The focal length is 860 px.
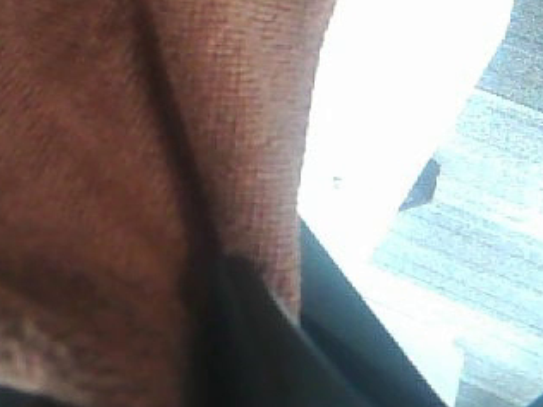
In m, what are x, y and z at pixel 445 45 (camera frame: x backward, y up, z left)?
(-0.374, 0.068, -0.075)

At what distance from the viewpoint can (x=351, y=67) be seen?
37.9 centimetres

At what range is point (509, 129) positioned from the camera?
44.89 inches

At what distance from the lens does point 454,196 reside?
1.265 metres

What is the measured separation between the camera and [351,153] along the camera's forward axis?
42.4 cm

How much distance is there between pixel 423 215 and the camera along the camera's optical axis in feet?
4.312

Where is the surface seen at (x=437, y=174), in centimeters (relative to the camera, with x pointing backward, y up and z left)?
(-122.3, 4.2, -22.7)

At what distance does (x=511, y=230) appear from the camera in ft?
4.232

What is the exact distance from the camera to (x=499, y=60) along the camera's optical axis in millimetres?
1055

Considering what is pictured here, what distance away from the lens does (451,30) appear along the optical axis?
368mm

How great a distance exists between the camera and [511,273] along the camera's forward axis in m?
1.365

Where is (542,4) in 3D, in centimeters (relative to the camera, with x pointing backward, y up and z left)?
(-97.8, 22.3, -29.9)
